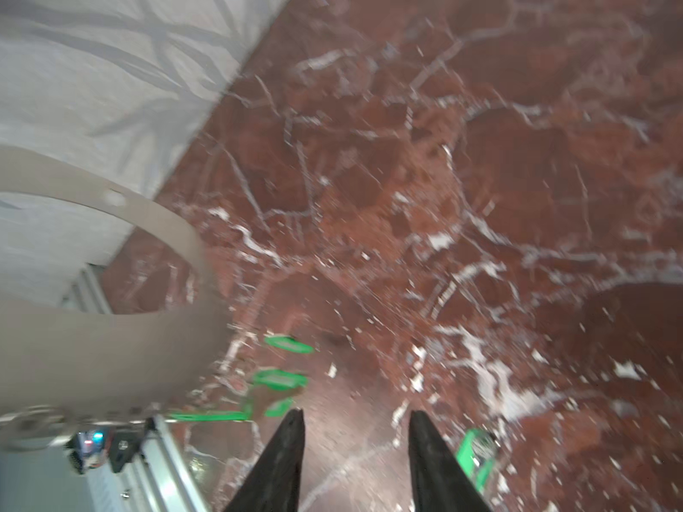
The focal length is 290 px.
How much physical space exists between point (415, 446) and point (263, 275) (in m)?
0.318

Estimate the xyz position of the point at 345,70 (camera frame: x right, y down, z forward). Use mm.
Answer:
(7, -261, 436)

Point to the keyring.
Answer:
(86,346)

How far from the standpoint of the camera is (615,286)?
203 millimetres

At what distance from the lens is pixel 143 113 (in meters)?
0.588

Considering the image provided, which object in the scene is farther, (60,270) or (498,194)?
(60,270)

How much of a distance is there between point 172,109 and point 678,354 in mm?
797

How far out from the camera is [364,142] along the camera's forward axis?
1.209ft

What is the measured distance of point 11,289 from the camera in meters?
0.557

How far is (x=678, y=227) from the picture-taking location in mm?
197

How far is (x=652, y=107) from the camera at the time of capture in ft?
0.753

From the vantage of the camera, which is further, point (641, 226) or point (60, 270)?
point (60, 270)

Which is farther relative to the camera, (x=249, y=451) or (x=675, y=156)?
(x=249, y=451)

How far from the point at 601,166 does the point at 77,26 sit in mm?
745

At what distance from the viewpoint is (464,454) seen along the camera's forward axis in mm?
212

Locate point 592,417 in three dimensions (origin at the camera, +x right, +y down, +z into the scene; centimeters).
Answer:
(16.9, 10.1, 18.6)

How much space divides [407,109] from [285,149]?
18.6cm

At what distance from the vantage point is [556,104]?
26.8 centimetres
